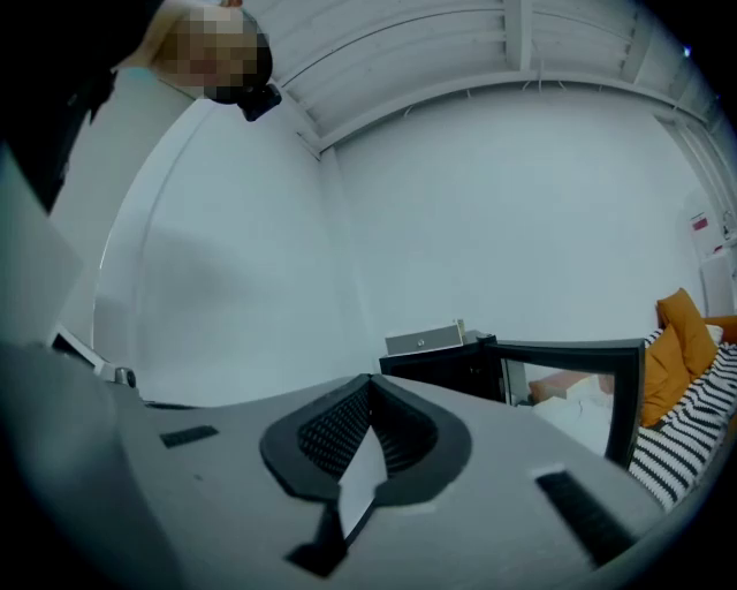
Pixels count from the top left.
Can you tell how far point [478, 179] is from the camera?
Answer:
Around 0.826m.
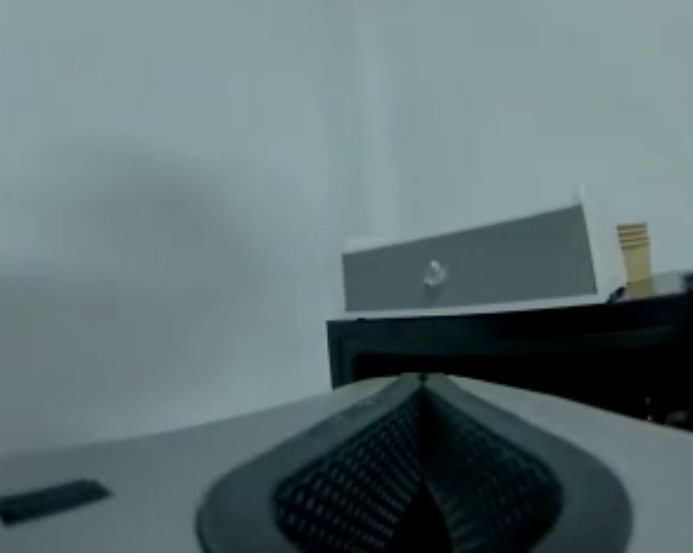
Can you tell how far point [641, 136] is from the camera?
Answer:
Around 0.412m.
